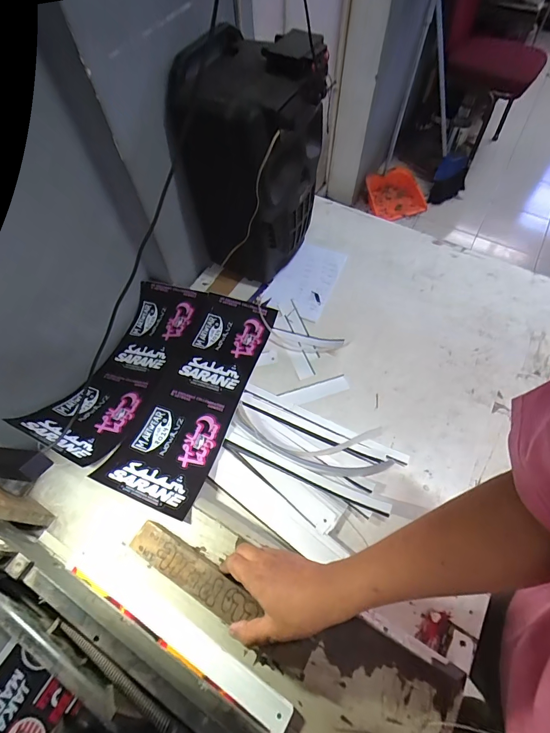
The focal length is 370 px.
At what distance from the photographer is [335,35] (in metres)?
1.21

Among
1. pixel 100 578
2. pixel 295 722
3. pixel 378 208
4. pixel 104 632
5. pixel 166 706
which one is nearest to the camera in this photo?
pixel 166 706

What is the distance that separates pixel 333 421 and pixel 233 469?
189mm

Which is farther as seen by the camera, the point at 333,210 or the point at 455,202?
the point at 455,202

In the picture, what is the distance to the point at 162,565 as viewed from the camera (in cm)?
45.6

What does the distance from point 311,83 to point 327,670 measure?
2.480 feet

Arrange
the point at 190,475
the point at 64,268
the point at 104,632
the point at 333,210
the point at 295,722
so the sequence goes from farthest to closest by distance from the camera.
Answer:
the point at 333,210, the point at 64,268, the point at 190,475, the point at 295,722, the point at 104,632

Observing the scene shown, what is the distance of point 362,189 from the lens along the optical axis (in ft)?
6.62

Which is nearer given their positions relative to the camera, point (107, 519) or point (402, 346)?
point (107, 519)

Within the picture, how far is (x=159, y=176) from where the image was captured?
58.8 centimetres

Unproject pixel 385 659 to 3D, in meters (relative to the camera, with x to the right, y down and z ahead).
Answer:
(0.131, 0.349, 0.435)

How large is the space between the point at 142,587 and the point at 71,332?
0.46 meters

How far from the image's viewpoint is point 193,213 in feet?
2.24

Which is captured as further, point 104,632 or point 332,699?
point 332,699

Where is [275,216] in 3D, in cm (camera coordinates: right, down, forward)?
(0.0, -25.7, 62.8)

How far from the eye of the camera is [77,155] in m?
0.53

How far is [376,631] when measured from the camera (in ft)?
1.48

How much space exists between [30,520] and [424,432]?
60.5 cm

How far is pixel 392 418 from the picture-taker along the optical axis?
0.64 metres

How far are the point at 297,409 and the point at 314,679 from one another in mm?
365

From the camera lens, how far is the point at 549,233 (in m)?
2.08

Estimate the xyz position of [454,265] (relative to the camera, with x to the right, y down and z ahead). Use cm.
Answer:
(39.0, -22.1, 79.5)

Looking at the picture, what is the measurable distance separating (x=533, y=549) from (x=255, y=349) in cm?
48.9
